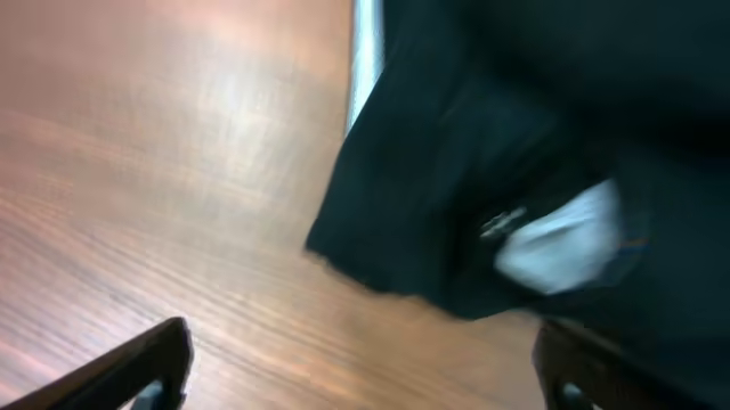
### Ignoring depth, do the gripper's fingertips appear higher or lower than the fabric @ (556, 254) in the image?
The gripper's fingertips are lower in the image.

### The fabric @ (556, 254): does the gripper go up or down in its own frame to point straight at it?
Go down.

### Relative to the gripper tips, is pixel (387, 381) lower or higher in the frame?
Pixel (387, 381) is lower in the frame.

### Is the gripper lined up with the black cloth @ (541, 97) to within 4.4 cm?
No.

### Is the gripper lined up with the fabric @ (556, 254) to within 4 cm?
No.

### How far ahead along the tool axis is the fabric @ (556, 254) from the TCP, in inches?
About 3.1 in.

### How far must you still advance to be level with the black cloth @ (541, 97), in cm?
Around 12.2 cm to go.

